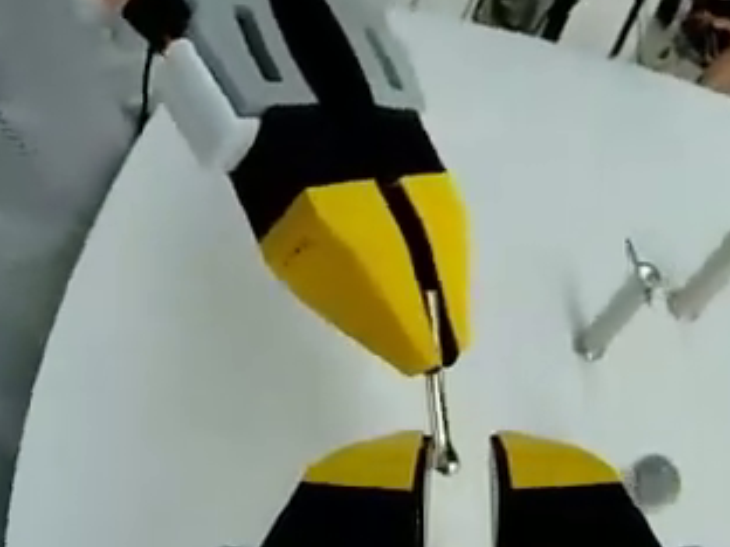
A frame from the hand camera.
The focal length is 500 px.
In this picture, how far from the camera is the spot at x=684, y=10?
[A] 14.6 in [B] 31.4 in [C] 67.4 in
[C] 67.4 in
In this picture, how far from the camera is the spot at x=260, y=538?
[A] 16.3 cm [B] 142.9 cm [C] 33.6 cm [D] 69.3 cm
[A] 16.3 cm
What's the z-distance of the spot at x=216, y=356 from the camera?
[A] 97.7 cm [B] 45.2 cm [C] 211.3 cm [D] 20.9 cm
[D] 20.9 cm
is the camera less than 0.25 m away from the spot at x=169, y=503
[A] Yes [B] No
[A] Yes
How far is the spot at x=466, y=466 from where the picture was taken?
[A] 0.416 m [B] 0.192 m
[B] 0.192 m
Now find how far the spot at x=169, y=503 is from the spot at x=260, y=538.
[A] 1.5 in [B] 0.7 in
[A] 1.5 in
